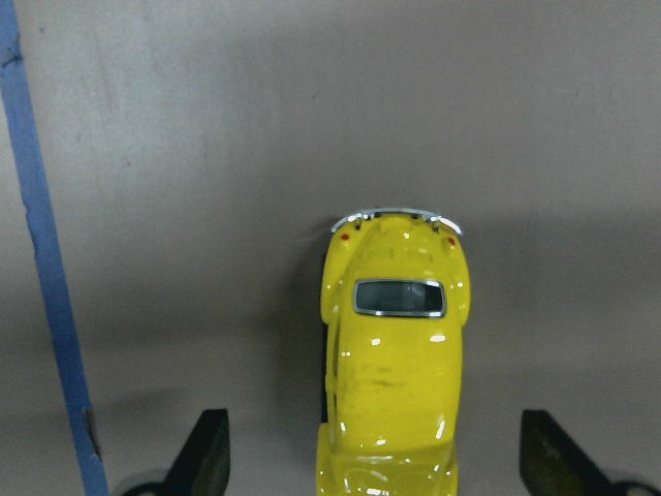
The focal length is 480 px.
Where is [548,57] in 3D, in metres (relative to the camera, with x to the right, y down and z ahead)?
(0.069, -0.061, 0.154)

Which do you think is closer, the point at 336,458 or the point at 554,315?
the point at 336,458

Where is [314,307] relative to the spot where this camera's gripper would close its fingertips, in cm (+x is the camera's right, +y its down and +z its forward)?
(-1.9, -3.7, 1.2)

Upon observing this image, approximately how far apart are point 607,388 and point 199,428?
0.141 metres

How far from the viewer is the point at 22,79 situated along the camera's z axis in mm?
164

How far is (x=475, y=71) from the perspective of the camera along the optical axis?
0.512ft

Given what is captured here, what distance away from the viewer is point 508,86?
0.156m

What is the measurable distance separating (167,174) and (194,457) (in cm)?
9.5

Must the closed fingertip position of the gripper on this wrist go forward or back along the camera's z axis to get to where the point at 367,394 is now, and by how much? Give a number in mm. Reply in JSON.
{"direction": "back", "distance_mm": 23}

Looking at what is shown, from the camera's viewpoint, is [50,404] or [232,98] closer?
[232,98]

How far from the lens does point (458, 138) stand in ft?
0.525

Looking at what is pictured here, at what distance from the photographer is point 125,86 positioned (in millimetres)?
163

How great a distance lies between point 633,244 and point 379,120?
9.6cm

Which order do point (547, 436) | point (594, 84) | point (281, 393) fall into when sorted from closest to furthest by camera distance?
point (547, 436)
point (594, 84)
point (281, 393)

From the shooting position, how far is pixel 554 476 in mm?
122

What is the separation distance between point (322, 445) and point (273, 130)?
10.6cm

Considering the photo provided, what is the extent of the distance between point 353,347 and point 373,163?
2.49 inches

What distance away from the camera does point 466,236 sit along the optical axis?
0.165 metres

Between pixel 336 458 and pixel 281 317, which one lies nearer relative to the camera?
pixel 336 458

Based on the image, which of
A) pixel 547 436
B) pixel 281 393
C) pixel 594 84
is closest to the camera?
pixel 547 436

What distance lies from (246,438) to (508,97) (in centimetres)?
15.5

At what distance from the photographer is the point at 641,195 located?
16.0 centimetres

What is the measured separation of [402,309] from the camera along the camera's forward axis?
13.7 centimetres

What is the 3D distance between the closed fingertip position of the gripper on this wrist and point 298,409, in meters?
0.032

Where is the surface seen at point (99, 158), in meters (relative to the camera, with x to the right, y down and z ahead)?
(-0.083, -0.031, 0.168)

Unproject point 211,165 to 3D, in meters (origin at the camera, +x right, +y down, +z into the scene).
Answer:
(-0.043, -0.028, 0.166)

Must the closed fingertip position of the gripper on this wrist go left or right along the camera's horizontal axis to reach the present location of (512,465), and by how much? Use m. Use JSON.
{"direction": "right", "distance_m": 0.055}
